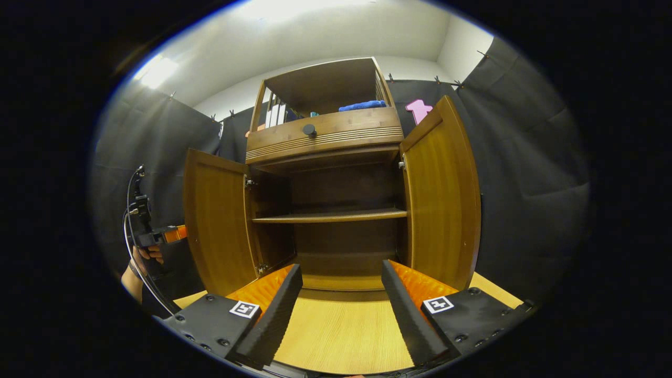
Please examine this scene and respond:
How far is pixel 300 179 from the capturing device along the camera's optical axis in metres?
0.943

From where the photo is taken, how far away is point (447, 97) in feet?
0.606

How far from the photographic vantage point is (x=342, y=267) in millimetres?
721

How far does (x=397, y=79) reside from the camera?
38.28 inches

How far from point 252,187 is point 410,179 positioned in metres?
0.564

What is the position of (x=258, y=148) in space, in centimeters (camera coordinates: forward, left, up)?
(57.2, 29.9, 19.4)

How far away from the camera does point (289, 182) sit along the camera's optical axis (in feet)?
3.006

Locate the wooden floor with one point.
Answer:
(342, 331)

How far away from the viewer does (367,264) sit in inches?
28.30

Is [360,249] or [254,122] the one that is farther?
[360,249]

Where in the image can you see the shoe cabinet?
[325,210]

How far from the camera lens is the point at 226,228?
436mm

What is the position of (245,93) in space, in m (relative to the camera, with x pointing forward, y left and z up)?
(1.870, 1.415, 1.754)

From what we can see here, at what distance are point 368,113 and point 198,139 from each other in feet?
4.260

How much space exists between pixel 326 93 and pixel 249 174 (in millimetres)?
742

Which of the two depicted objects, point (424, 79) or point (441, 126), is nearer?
point (441, 126)

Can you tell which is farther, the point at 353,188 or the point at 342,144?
the point at 353,188

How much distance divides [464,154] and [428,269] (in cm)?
30.4

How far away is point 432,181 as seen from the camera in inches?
12.23
